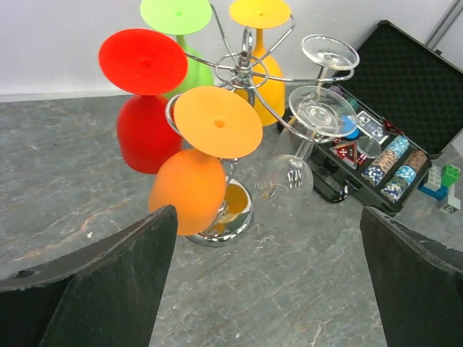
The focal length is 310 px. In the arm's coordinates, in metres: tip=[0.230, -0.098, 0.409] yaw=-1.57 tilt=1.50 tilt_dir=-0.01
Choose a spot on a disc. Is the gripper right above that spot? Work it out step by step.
Disc: pixel (142, 57)
Going straight down, the gripper lands at: (208, 338)
Error right in the image ≈ -0.106 m
Error up in the image ≈ 0.179 m
Image right, in the arm's axes = (cos(yaw), sin(yaw)) = (cos(-1.57), sin(-1.57)) = (0.001, -1.000)
Image up, in the arm's axes = (-sin(yaw), cos(yaw)) = (1.000, 0.001)
Move = error right × image right + error up × image up = -0.106 × (0.001, -1.000) + 0.179 × (1.000, 0.001) = (0.179, 0.106) m
New position = tip + move = (0.230, -0.098) + (0.179, 0.106) = (0.409, 0.008) m
Length of the move = √(0.179² + 0.106²) = 0.208 m
Lined up (within 0.02 m)? 0.208 ≥ 0.02, so no
